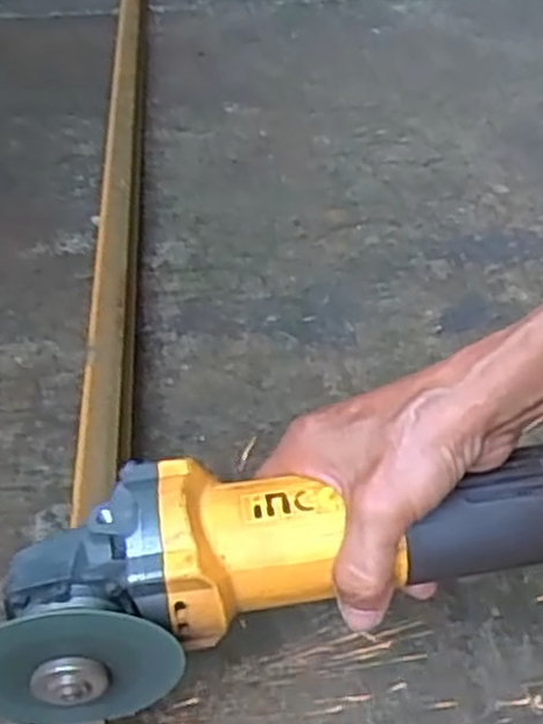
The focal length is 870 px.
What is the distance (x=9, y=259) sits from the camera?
2.463ft

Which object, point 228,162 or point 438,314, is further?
point 228,162

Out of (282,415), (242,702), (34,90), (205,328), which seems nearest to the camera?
(242,702)

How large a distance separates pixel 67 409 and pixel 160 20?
2.312 feet

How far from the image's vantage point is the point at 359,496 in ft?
1.192

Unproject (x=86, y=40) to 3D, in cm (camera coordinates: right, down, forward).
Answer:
(-22.4, -39.2, 108.6)

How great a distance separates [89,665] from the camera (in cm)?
35.6

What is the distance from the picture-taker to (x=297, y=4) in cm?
117.7

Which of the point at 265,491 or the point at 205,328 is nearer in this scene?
the point at 265,491

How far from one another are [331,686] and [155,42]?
0.870 metres

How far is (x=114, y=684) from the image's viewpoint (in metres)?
0.369

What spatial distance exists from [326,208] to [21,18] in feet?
1.927

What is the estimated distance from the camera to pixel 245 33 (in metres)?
1.114

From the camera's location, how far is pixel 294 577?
0.380 metres

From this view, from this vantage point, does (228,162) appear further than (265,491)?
Yes

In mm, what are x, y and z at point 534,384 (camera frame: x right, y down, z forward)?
(110, 9, 361)

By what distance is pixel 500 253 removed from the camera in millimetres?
743

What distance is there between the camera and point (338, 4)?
3.869 feet

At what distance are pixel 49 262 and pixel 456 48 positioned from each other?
61.6cm

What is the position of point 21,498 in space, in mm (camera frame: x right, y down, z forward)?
(-156, 86, 561)

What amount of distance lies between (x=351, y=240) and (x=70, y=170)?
28.6 cm

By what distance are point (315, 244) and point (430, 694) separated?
422mm

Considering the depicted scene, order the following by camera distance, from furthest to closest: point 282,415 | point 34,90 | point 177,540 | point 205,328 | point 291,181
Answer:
point 34,90
point 291,181
point 205,328
point 282,415
point 177,540
